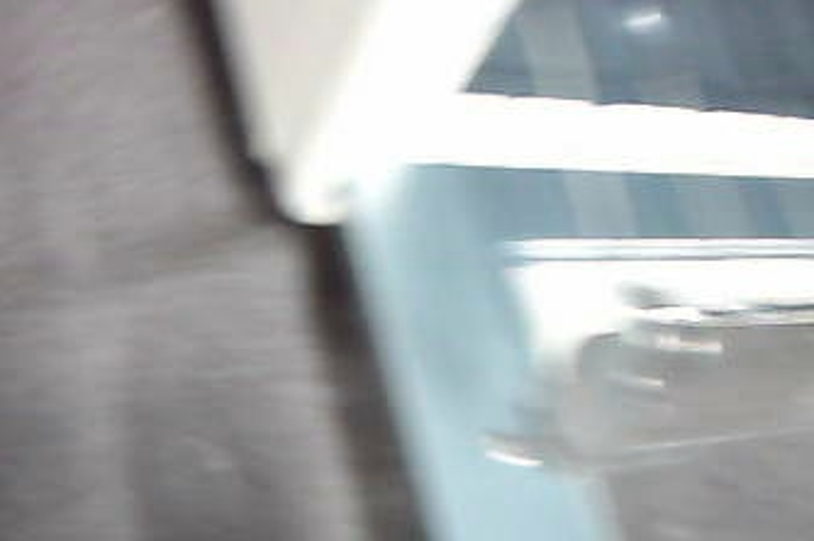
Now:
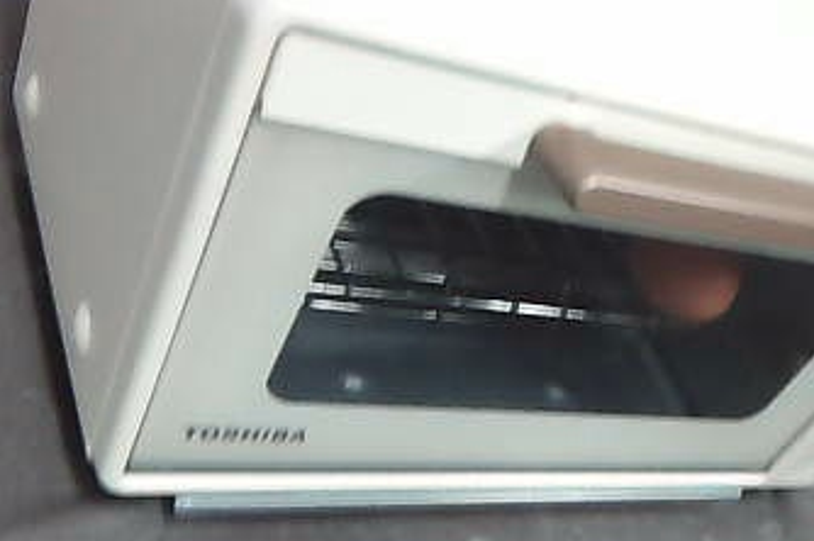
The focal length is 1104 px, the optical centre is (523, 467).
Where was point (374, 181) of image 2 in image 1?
out of view
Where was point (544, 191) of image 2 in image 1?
out of view
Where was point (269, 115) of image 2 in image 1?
out of view
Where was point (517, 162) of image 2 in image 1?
out of view
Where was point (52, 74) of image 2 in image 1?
out of view
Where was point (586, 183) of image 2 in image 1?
out of view
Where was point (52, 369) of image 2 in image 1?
out of view
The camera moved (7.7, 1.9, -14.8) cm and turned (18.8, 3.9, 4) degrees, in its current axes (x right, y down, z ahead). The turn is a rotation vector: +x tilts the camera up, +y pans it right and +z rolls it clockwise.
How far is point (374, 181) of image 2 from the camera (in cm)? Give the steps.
Same point in image 1: out of view, so can't triangulate
Depth ≈ 29.0 cm
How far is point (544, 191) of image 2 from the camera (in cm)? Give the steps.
Same point in image 1: out of view, so can't triangulate
Depth ≈ 31.1 cm
